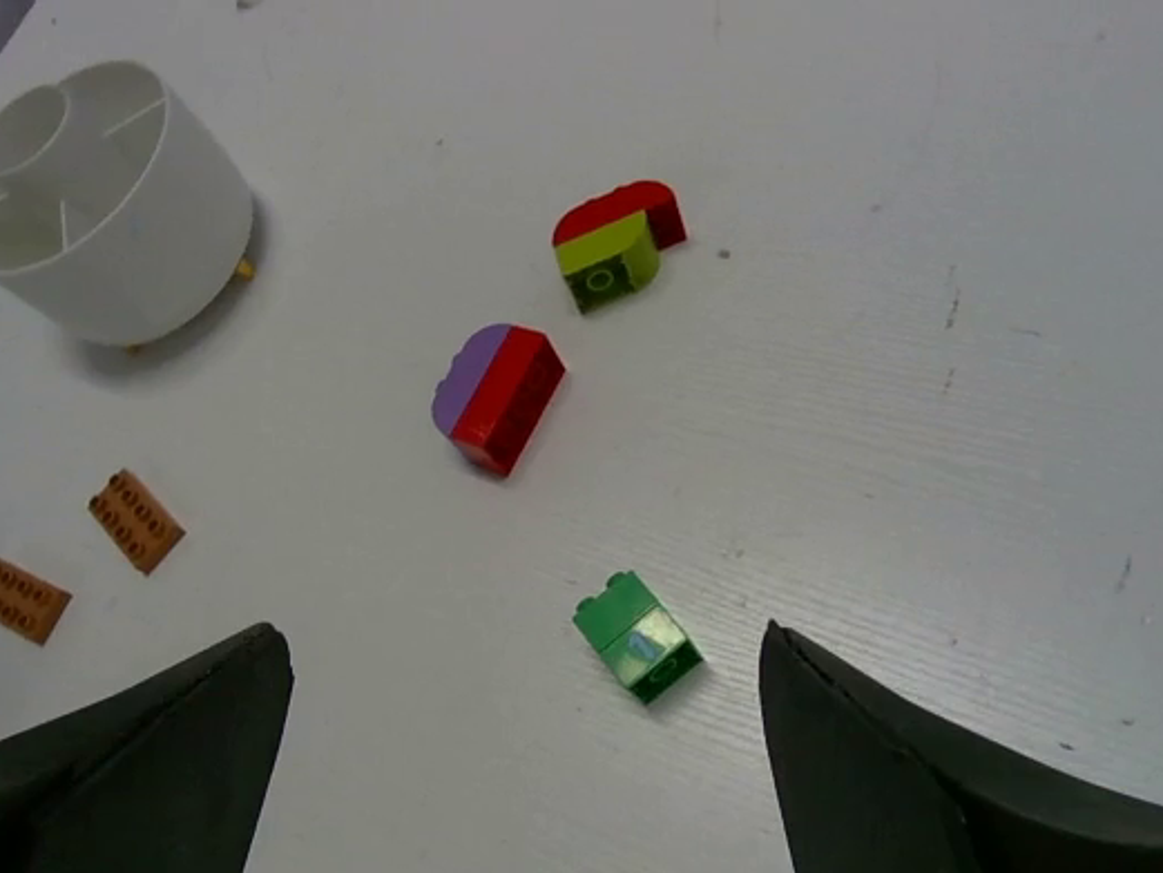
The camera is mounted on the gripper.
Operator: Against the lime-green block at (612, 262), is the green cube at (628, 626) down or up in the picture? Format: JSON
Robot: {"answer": "down"}
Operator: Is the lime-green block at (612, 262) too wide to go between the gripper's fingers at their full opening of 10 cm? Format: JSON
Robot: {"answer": false}
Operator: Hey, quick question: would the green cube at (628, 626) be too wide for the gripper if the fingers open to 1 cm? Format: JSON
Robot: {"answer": true}
